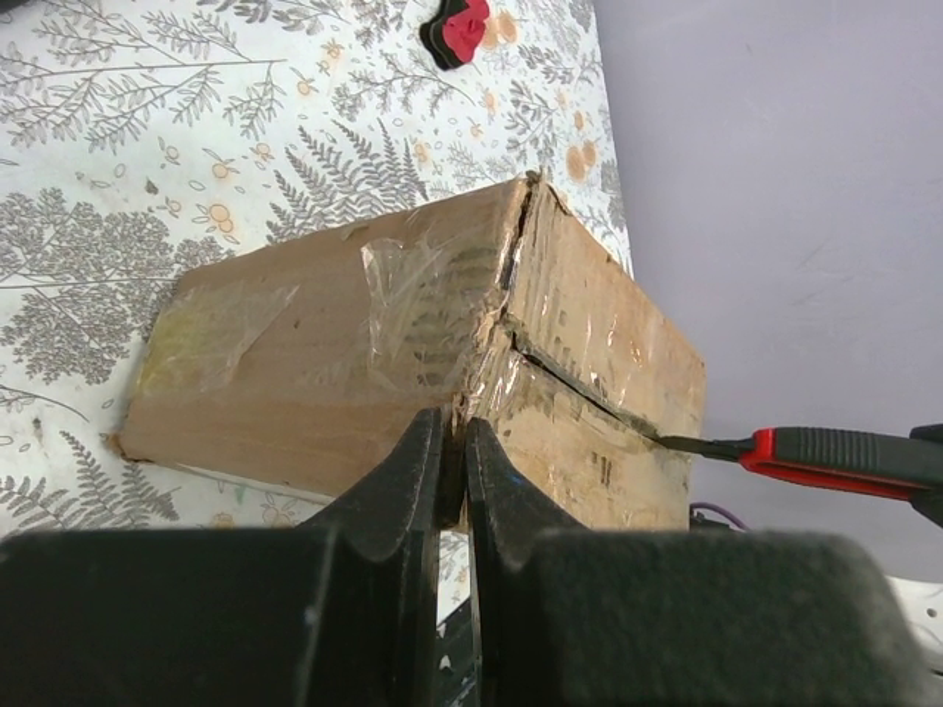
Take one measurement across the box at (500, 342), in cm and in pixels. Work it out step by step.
True size ≈ 26.0 cm
Endpoints: (171, 302), (701, 367)
Apparent size = √((701 − 171)² + (367 − 302)²) = 534 px
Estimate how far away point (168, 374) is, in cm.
25.6
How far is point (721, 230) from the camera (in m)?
0.711
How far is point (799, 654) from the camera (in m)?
0.029
